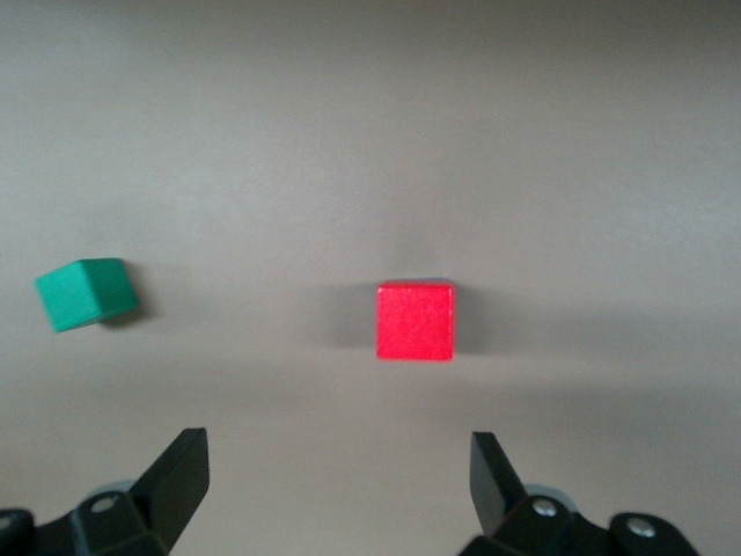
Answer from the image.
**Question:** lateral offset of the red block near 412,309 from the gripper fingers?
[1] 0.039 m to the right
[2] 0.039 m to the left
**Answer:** 1

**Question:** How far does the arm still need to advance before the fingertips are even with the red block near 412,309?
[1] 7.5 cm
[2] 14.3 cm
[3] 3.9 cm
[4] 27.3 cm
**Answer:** 2

